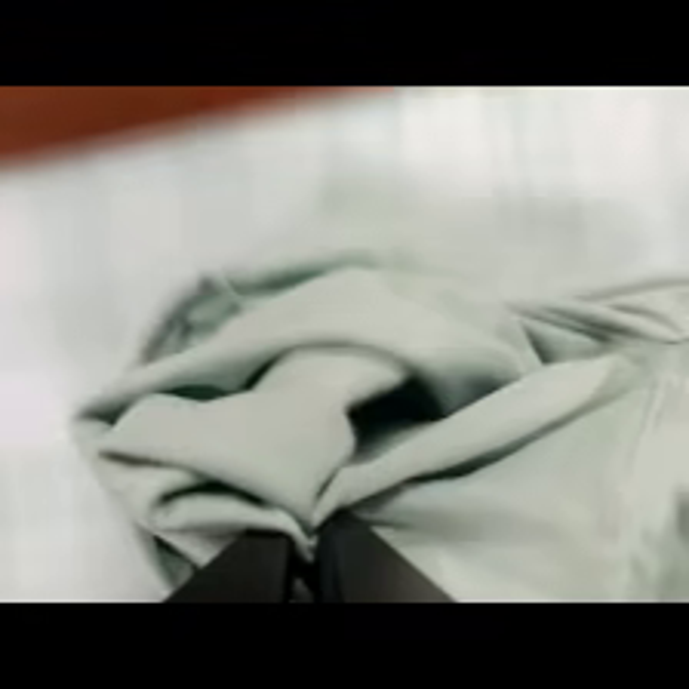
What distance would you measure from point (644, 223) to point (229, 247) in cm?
21.9

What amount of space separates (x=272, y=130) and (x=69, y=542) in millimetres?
254

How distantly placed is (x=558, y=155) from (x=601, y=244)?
2.13 inches

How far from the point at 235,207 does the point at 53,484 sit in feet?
0.60

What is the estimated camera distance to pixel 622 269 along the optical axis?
0.36m

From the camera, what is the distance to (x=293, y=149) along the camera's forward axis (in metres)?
0.40

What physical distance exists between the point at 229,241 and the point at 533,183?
0.17m

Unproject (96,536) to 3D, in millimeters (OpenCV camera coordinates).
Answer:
(-108, 82, 377)

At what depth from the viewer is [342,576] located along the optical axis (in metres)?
0.15

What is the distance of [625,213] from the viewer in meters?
0.37

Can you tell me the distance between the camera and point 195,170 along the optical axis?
40.0cm

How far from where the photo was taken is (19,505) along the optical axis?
38.2cm

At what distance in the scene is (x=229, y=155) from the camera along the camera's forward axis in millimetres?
399

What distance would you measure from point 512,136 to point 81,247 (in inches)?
9.64

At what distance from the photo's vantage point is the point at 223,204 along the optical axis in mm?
395

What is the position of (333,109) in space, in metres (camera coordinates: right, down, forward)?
(0.019, -0.154, 0.396)

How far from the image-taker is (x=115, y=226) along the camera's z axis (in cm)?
39.9

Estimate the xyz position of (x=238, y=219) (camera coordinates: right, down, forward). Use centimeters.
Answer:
(-3.4, -9.1, 39.2)
